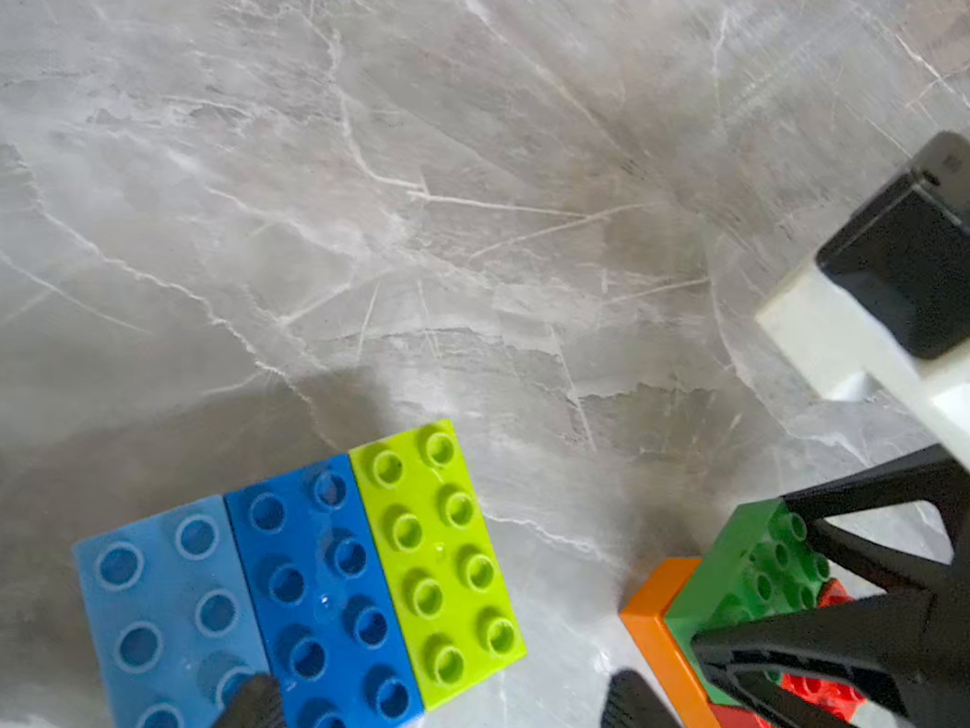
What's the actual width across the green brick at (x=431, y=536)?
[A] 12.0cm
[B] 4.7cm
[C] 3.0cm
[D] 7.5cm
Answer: [C]
